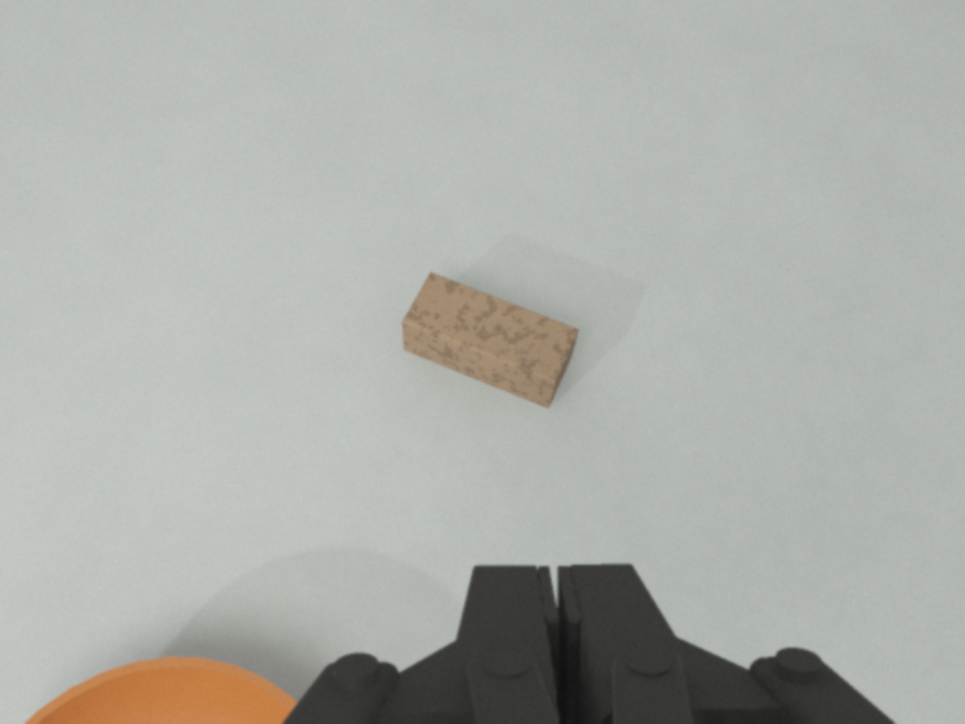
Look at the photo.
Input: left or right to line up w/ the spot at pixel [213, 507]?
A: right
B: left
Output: B: left
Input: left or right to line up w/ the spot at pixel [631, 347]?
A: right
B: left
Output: A: right
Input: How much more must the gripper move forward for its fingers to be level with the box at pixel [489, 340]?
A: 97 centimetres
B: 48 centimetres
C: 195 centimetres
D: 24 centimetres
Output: D: 24 centimetres
